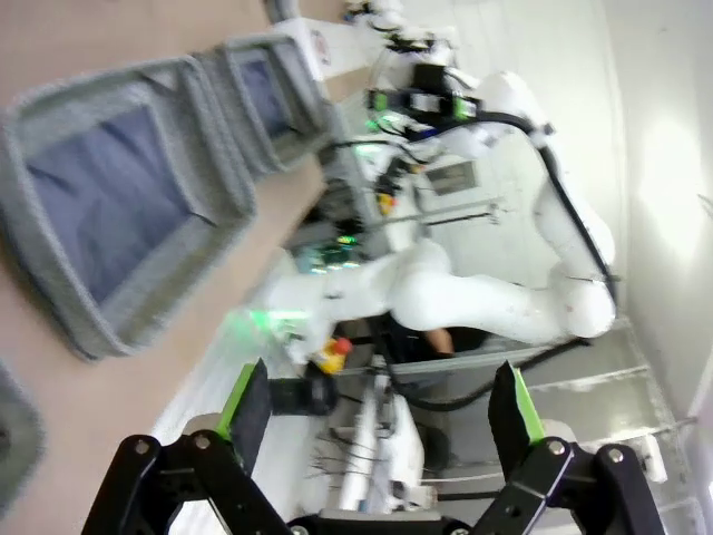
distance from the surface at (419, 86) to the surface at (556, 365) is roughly 322.1 cm
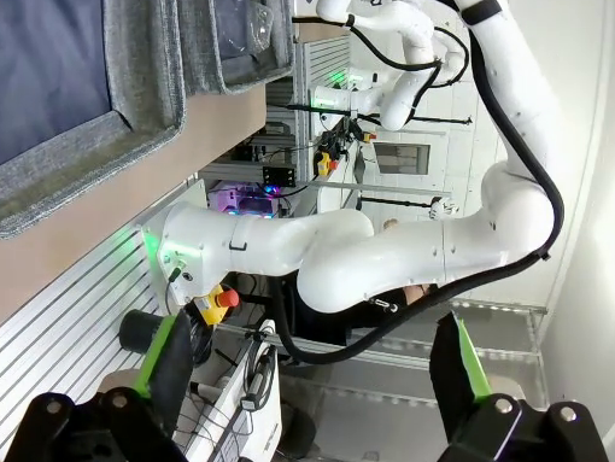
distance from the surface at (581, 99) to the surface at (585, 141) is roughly 34.2 cm
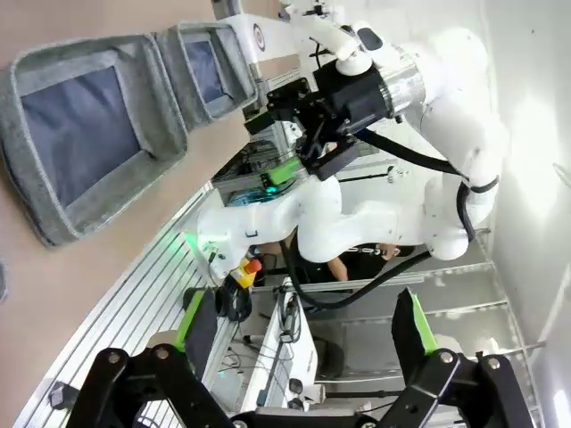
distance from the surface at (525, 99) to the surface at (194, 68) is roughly 278.7 cm
